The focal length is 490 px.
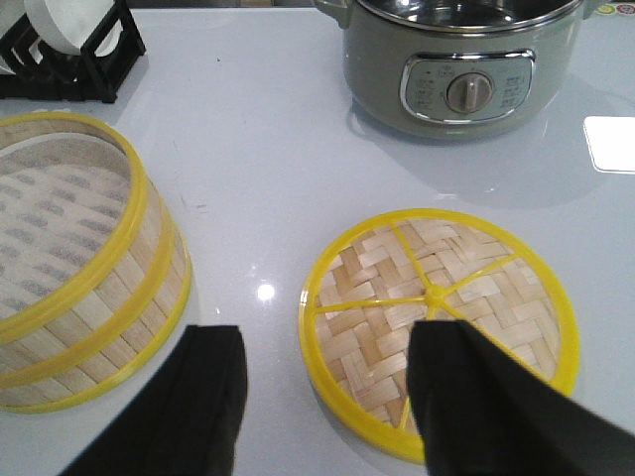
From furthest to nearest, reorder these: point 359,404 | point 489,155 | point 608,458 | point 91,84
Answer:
1. point 91,84
2. point 489,155
3. point 359,404
4. point 608,458

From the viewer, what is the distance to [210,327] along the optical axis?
0.103m

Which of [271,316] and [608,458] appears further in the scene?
[271,316]

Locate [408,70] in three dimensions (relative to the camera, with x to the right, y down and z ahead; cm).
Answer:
(8.8, -14.6, 46.1)

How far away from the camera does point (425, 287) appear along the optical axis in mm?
389

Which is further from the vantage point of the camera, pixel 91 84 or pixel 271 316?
pixel 91 84

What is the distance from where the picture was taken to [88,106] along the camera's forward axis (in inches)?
24.89

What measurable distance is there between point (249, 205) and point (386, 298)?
0.623 ft

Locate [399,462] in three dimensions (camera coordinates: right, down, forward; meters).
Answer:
(0.060, 0.167, 0.349)

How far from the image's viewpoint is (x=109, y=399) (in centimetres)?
39.3

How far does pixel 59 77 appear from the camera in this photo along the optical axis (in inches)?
24.84

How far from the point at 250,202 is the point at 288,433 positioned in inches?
9.27

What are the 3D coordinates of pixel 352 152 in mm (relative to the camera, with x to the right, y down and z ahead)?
(43, -83, 546)

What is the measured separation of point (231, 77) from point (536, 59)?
0.372 m

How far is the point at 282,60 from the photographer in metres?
0.662

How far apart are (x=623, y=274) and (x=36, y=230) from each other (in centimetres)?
49.1

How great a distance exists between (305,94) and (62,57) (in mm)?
321

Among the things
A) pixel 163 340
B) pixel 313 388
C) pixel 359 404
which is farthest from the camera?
pixel 163 340

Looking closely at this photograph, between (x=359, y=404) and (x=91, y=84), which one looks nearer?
(x=359, y=404)

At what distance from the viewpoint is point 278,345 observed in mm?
411

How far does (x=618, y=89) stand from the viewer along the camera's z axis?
575 millimetres

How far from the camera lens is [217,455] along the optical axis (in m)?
0.079

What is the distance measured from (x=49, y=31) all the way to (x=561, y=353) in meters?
0.615
